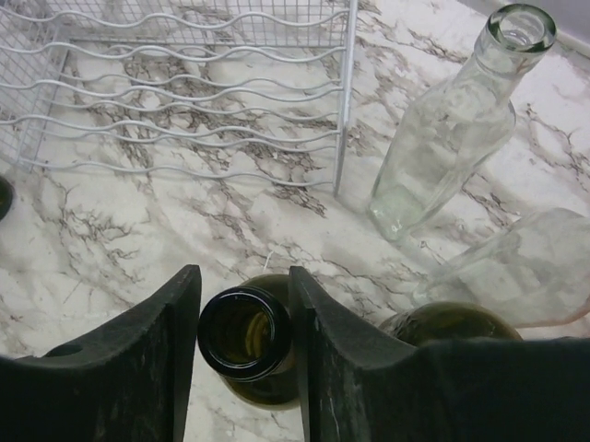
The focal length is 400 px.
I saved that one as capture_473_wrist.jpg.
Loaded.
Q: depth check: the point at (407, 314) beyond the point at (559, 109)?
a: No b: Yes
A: a
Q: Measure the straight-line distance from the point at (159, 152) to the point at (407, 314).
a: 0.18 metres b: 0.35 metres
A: b
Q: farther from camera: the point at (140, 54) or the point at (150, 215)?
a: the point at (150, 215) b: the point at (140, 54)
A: b
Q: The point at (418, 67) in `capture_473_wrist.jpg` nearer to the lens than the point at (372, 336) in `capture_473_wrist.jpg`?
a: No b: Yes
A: a
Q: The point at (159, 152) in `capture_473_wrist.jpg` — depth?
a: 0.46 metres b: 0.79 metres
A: a
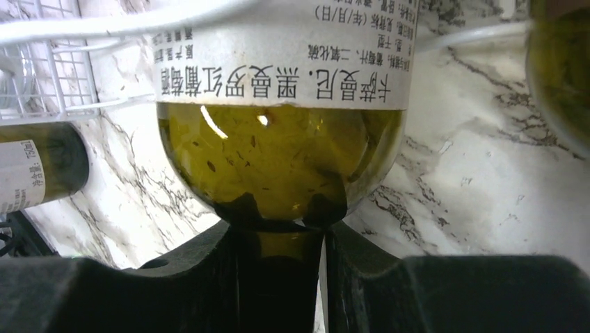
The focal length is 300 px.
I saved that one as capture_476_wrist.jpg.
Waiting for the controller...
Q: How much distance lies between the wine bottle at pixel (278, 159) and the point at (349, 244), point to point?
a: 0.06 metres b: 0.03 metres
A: b
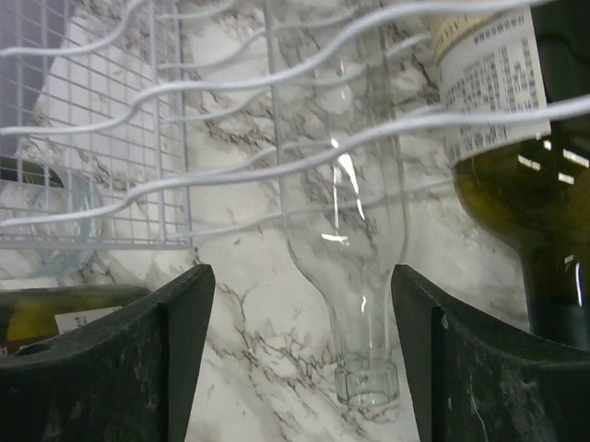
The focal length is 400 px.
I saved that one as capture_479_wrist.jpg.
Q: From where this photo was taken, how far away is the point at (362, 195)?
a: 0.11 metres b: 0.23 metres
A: b
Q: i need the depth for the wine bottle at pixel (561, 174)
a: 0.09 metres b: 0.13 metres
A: b
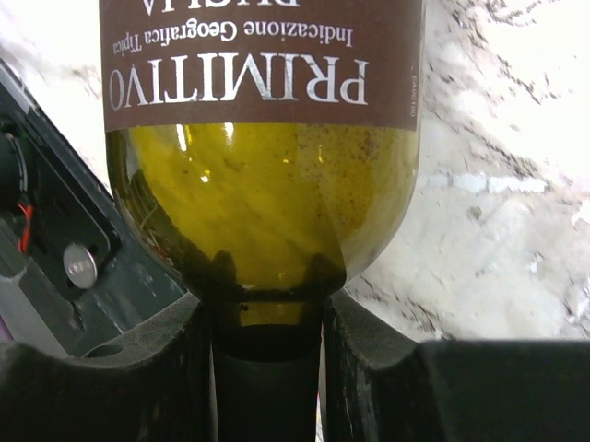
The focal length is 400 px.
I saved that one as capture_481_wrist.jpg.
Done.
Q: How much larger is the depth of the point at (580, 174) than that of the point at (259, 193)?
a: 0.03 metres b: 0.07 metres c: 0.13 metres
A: b
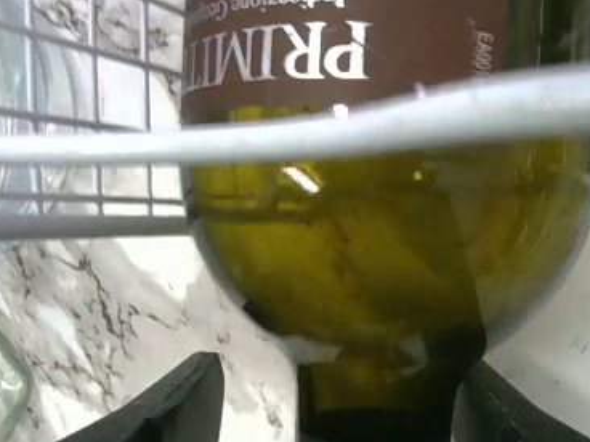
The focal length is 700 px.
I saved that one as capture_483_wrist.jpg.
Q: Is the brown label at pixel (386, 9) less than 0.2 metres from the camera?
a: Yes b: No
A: a
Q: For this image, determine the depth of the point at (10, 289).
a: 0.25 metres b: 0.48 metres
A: a
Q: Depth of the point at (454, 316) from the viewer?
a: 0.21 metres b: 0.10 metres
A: b
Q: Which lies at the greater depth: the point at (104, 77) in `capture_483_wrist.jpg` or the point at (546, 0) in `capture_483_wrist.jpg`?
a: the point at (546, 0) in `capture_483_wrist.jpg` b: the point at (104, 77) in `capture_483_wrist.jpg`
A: b
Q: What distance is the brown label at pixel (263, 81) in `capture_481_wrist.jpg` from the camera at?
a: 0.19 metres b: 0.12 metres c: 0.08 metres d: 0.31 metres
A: c
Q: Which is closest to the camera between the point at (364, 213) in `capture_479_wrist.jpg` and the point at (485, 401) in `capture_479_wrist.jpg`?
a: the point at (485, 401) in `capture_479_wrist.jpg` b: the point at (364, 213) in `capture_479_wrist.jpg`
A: a
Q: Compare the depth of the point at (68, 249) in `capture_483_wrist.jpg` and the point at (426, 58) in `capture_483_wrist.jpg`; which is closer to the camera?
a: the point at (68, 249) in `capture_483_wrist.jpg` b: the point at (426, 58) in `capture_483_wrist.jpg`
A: b
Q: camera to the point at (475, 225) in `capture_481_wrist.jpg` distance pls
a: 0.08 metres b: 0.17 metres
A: b
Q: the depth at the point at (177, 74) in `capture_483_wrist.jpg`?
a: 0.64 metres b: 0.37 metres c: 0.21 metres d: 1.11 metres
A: c
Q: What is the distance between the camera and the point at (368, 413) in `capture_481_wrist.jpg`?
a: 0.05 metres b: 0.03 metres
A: a
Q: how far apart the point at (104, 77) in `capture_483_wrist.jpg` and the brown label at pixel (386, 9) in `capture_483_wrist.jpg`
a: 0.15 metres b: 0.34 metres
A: a
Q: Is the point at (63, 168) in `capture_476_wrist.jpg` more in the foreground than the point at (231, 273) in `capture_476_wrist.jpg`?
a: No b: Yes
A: a
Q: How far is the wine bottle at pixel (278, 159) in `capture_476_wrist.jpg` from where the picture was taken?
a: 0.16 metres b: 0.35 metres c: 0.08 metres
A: c
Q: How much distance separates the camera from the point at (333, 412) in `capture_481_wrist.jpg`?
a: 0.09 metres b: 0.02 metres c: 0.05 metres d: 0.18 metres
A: a
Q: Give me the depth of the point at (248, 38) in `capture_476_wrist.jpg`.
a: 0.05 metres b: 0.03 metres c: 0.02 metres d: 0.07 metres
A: d
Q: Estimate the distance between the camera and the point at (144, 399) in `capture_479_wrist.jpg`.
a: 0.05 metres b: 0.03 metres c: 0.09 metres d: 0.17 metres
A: c
